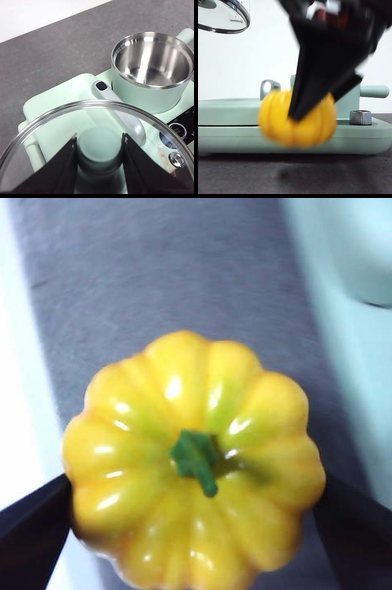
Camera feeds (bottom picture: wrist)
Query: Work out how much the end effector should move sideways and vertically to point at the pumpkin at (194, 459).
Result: 1 millimetre left, 28 millimetres up
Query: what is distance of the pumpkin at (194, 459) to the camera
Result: 82 millimetres
